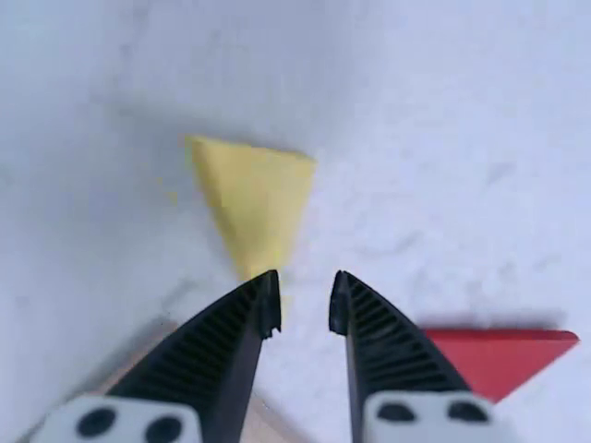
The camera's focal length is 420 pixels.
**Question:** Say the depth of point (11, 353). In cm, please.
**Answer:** 19

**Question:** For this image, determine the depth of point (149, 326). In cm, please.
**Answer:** 18

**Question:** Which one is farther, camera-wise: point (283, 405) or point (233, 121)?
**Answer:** point (283, 405)

